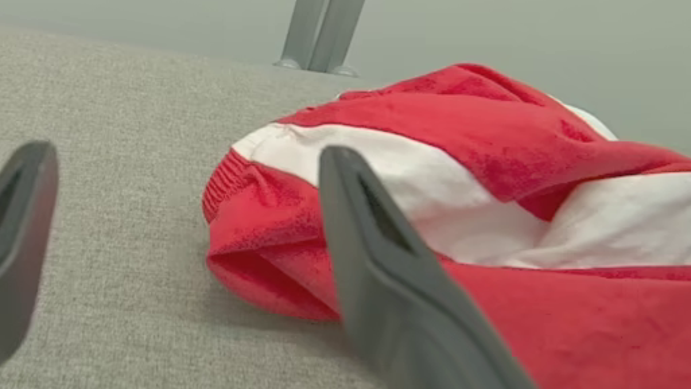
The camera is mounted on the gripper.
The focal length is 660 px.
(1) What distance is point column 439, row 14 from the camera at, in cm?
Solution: 78.4 centimetres
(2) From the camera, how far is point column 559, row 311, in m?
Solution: 0.243 metres
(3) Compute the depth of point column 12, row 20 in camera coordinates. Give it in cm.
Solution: 67.0 centimetres
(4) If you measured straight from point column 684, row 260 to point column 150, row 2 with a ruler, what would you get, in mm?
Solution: 581 millimetres
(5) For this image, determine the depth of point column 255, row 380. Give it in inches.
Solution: 9.1 inches
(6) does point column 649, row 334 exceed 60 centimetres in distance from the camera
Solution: Nope
